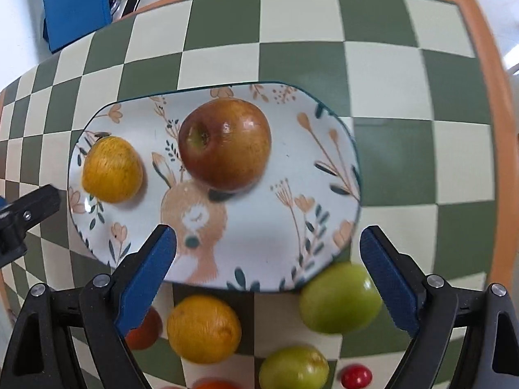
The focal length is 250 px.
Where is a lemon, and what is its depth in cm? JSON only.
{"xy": [204, 328], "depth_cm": 14.8}
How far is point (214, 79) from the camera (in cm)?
22.3
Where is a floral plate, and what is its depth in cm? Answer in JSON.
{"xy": [322, 167], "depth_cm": 18.7}
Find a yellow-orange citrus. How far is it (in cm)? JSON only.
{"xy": [112, 168], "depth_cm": 16.8}
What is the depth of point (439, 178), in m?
0.183
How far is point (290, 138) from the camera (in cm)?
19.6
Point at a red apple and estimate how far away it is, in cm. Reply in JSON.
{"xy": [225, 144], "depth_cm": 14.6}
